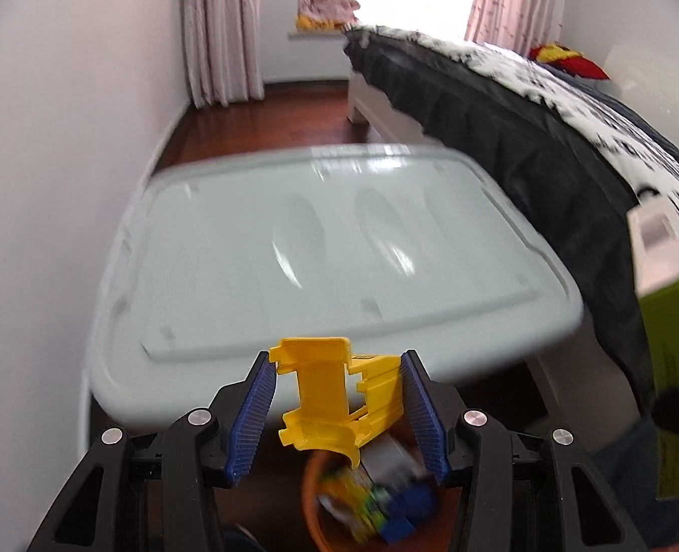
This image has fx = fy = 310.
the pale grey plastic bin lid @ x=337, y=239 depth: 407 mm
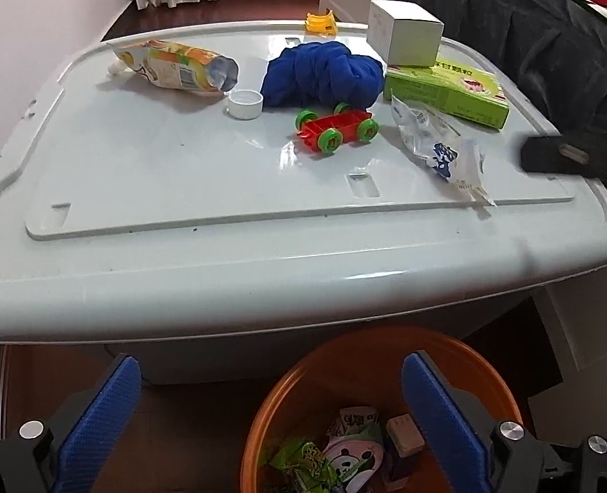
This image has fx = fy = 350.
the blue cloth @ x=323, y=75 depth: 276 mm
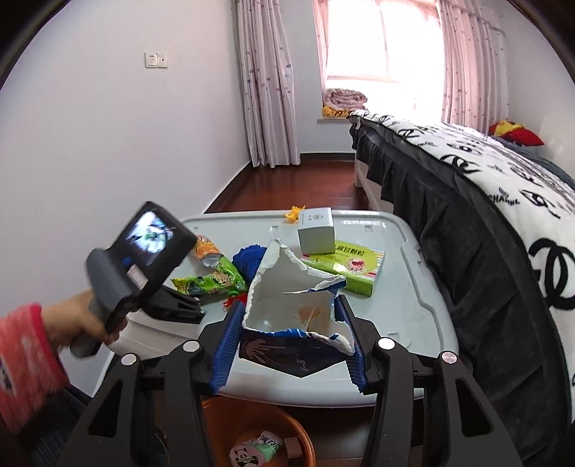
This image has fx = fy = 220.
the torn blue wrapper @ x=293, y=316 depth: 119 mm
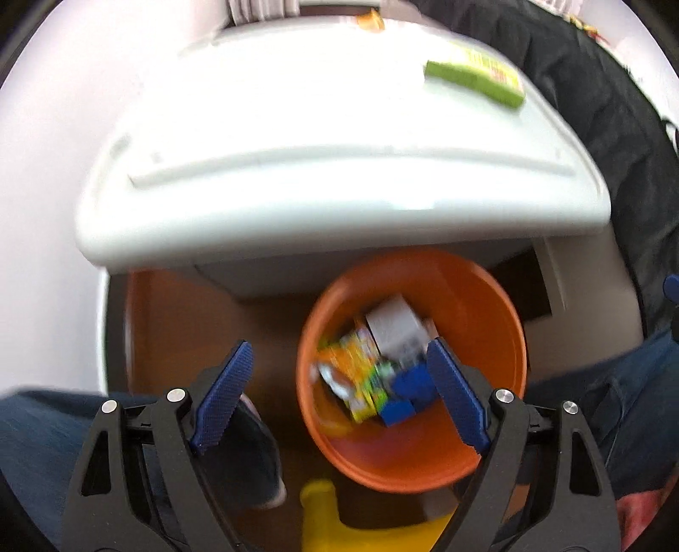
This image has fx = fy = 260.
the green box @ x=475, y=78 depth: 227 mm
